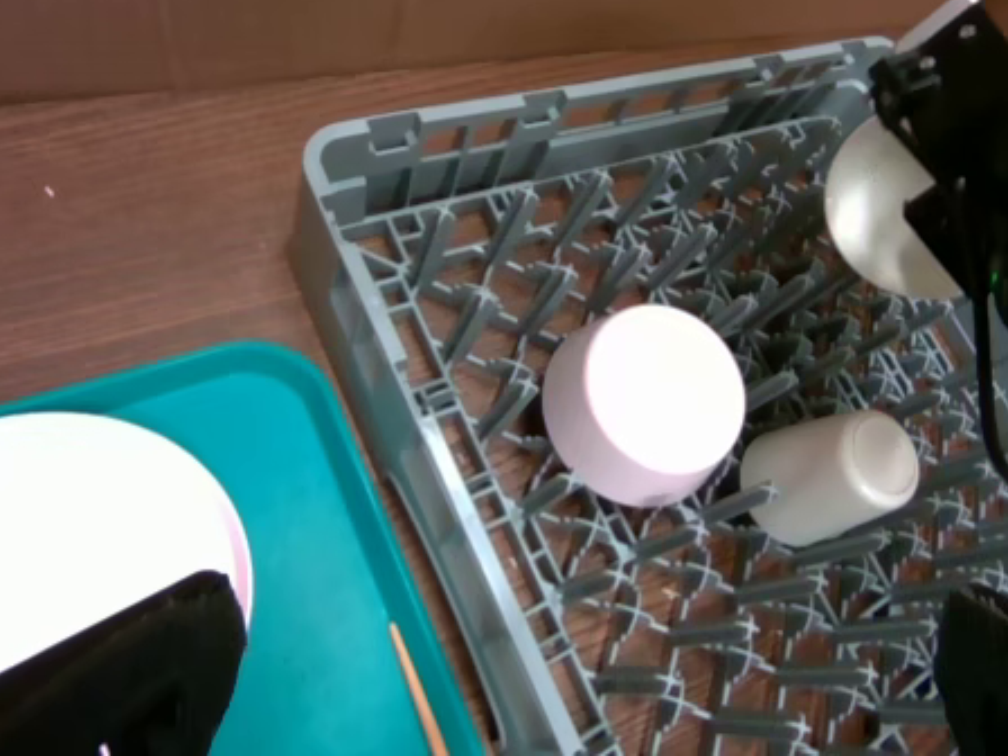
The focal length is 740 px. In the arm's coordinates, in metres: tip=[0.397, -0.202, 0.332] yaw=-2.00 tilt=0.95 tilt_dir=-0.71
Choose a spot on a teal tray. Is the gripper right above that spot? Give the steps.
Teal tray: at (241, 399)
Going straight down, the gripper lands at: (356, 670)
Offset right in the picture ≈ -0.081 m
Offset up in the picture ≈ 0.139 m
Picture right, in the arm's axes = (cos(yaw), sin(yaw)) = (cos(-2.00), sin(-2.00)) = (-0.416, -0.909)
Picture up, in the arm's axes = (-sin(yaw), cos(yaw)) = (0.909, -0.416)
Move = offset right × picture right + offset up × picture up = -0.081 × (-0.416, -0.909) + 0.139 × (0.909, -0.416) = (0.160, 0.016) m
Goal = tip + move = (0.397, -0.202) + (0.160, 0.016) = (0.557, -0.186) m
Distance to move = √(0.160² + 0.016²) = 0.161 m
Lined up (within 0.02 m)? 0.161 ≥ 0.02, so no
